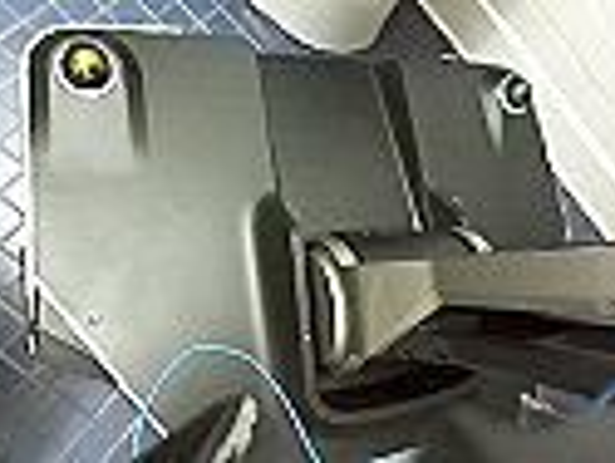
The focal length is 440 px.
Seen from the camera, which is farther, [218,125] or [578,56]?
[578,56]

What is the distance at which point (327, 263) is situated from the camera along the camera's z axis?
14.98 inches

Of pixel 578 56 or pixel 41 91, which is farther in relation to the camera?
pixel 578 56

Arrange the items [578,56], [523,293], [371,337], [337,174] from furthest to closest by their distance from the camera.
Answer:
[578,56] → [337,174] → [371,337] → [523,293]

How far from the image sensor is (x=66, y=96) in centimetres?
40.1

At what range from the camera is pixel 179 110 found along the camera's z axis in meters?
0.440

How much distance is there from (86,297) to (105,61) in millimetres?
220

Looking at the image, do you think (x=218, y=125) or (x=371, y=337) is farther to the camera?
(x=218, y=125)

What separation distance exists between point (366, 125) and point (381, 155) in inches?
1.68

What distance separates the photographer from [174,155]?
42.8 centimetres

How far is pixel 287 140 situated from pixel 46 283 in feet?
0.953

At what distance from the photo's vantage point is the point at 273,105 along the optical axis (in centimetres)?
52.5

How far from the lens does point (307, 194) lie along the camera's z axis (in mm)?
506

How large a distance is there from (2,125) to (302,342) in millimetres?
562

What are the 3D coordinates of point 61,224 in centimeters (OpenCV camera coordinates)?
(-21.2, -0.6, 37.8)

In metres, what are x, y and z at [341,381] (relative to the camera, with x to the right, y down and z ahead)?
(0.037, 0.163, 0.473)

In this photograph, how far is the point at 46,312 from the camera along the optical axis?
0.373 m

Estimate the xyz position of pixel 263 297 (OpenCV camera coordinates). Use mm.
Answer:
(-42, 64, 419)

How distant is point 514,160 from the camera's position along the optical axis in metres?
0.601

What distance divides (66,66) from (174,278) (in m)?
0.218

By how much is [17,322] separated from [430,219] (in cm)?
58.2

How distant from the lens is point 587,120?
0.856 m

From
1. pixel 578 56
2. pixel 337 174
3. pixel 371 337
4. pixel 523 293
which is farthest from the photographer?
pixel 578 56
